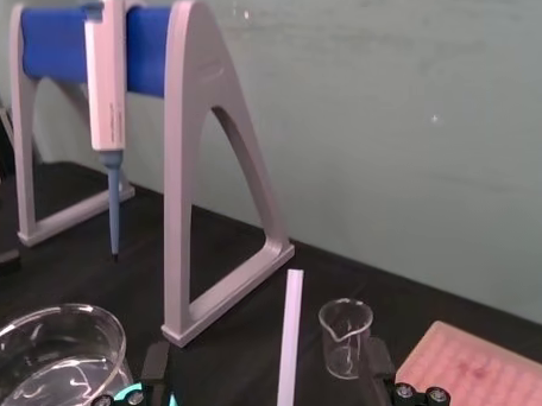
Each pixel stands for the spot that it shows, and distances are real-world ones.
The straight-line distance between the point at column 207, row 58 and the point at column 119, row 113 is 9.0 cm.
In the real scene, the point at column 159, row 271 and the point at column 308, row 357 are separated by 19.6 cm, point to point.
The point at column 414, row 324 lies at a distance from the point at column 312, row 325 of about 8.7 cm.
